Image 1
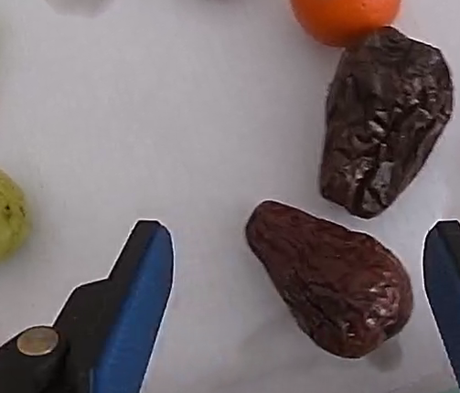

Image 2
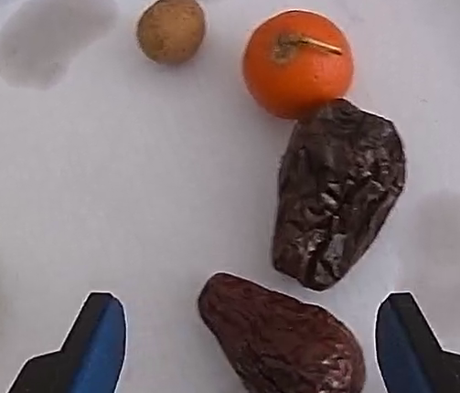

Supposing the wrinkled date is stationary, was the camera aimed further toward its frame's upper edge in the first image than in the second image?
no

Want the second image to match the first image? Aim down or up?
down

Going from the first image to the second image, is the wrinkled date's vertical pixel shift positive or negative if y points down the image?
positive

